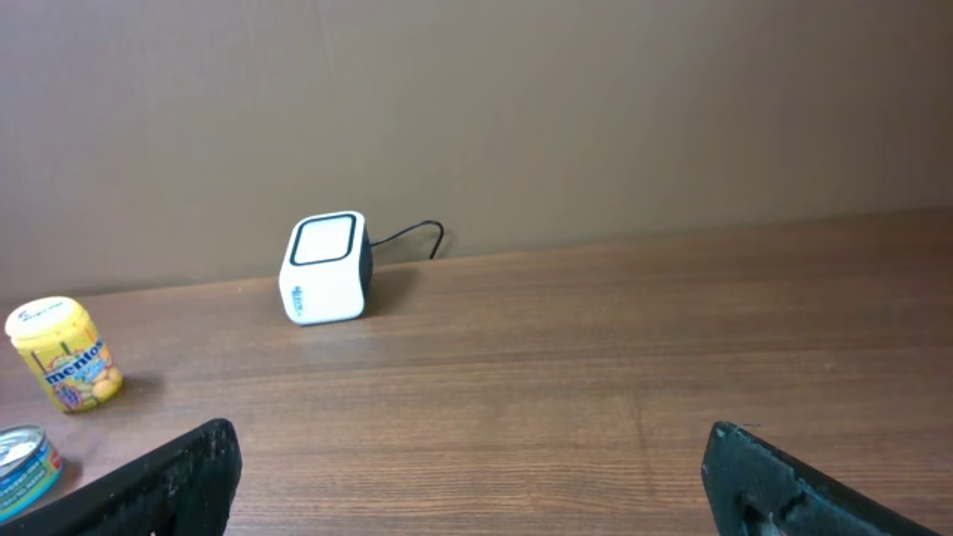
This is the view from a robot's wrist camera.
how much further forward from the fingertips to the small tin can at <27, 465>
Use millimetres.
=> 183 mm
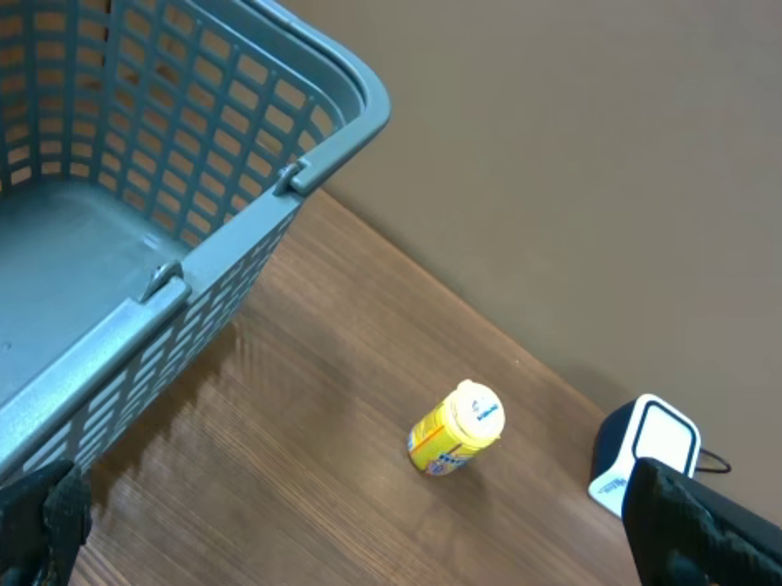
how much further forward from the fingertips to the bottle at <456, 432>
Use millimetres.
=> 304 mm
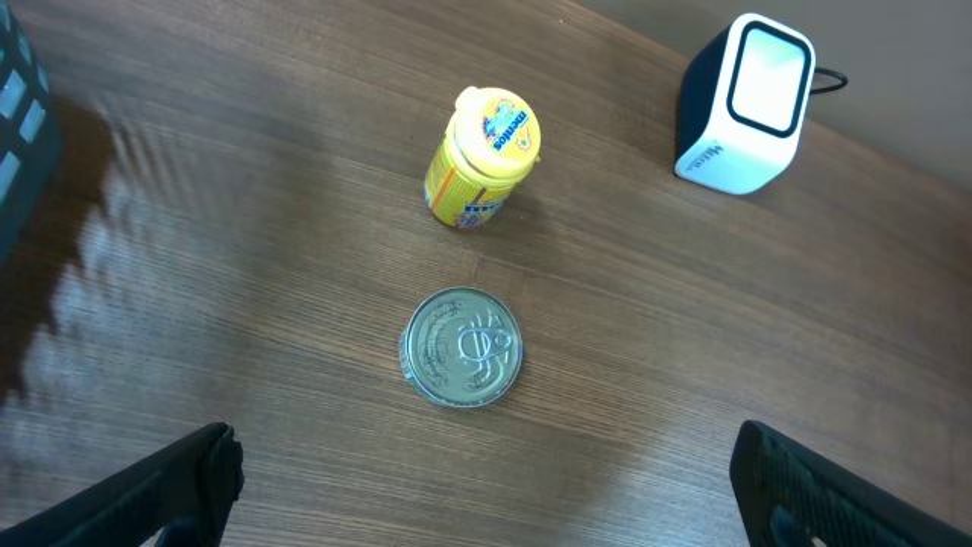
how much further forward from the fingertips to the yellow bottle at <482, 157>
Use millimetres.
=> 205 mm
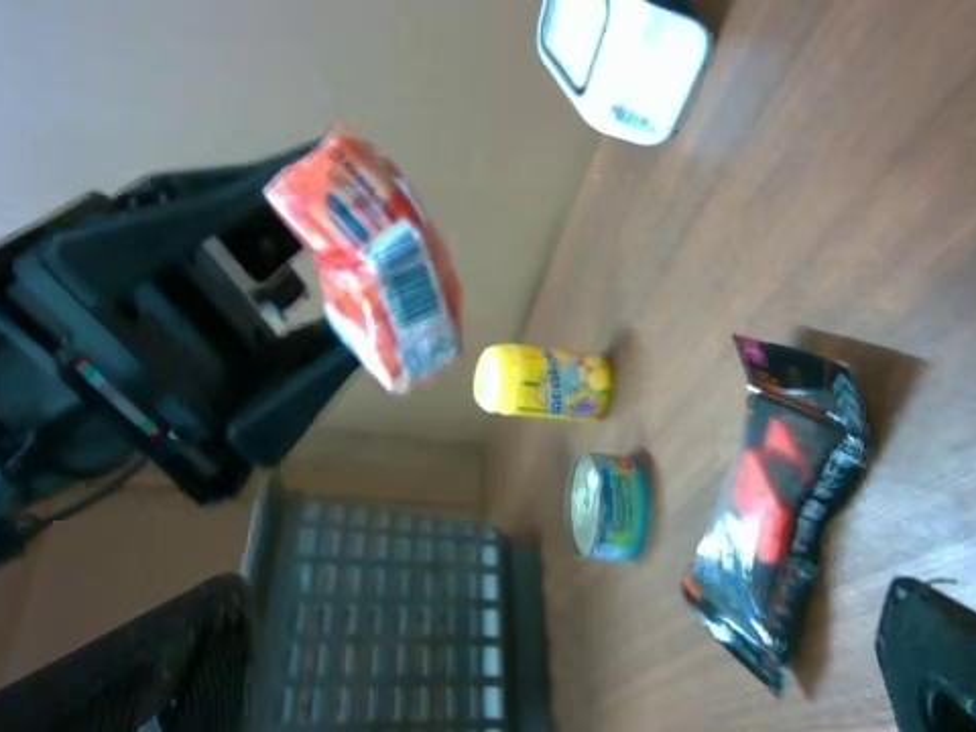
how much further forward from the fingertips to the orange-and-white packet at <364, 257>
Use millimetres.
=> 92 mm
